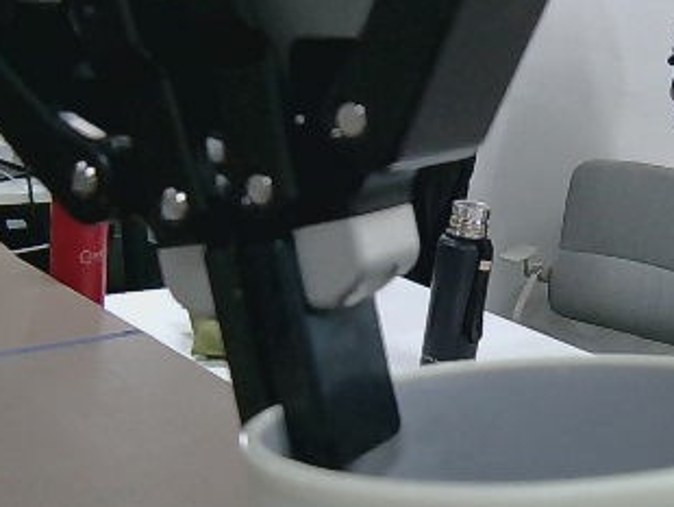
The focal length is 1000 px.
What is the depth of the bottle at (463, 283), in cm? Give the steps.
Real size ≈ 6.5 cm
Opposite edges: (434, 279), (485, 287)
Size in pixels = √((485 - 434)² + (287 - 279)²) = 52 px
Distance = focal length · real size / size in pixels = 1000 · 6.5 / 52 = 125.0 cm
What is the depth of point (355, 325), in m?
0.173
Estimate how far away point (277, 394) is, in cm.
16.9
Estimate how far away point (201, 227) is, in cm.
16.6
